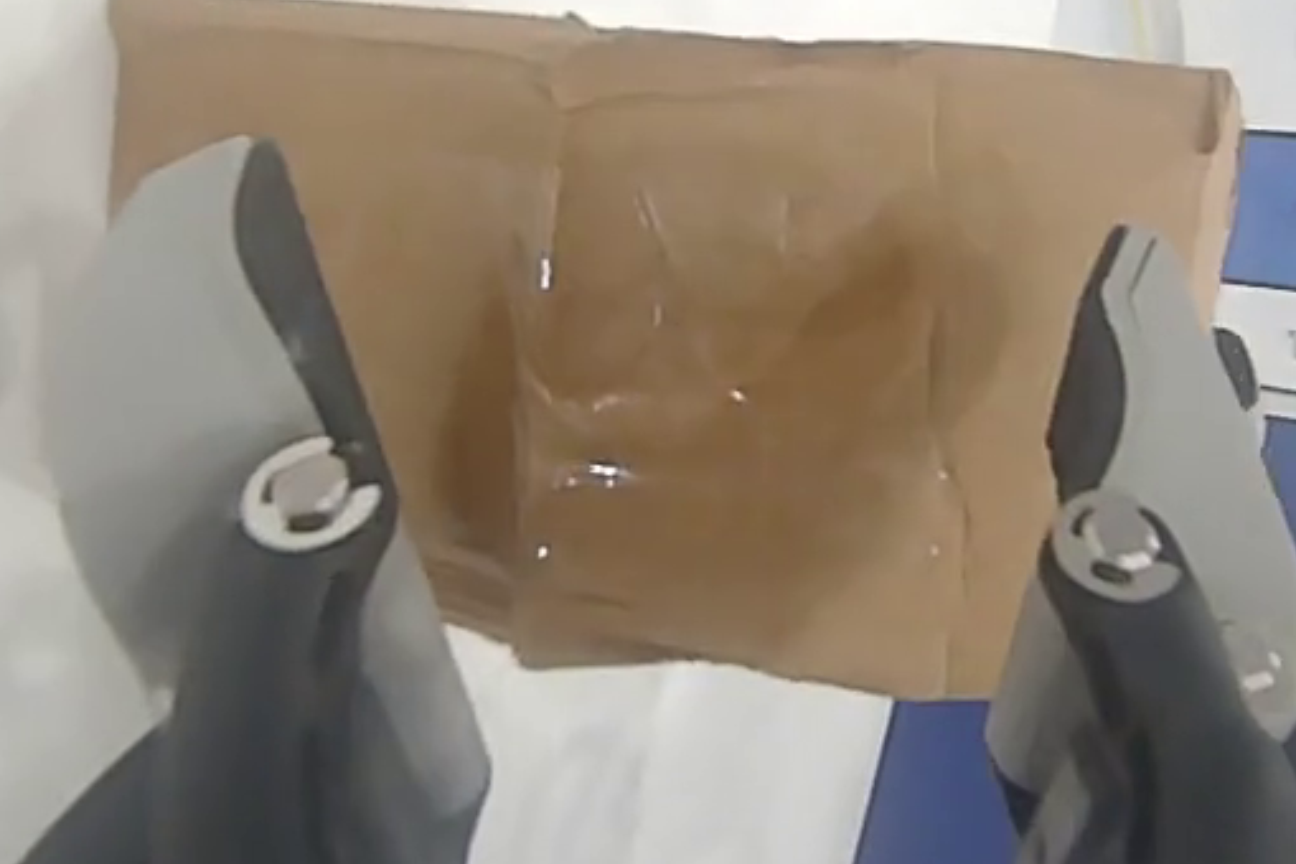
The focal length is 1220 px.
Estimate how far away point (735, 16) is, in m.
0.347
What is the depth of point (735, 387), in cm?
14.8
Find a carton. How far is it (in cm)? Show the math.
Pixel: (722, 105)
Endpoints: (631, 663), (677, 35)
Apparent size = √((677 − 631)² + (663 − 35)²) = 630 px
Real size ≈ 7.8 cm
Distance from the camera = focal length × real size / apparent size = 1220 × 7.8 / 630 = 15.1 cm
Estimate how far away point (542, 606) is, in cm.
15.1
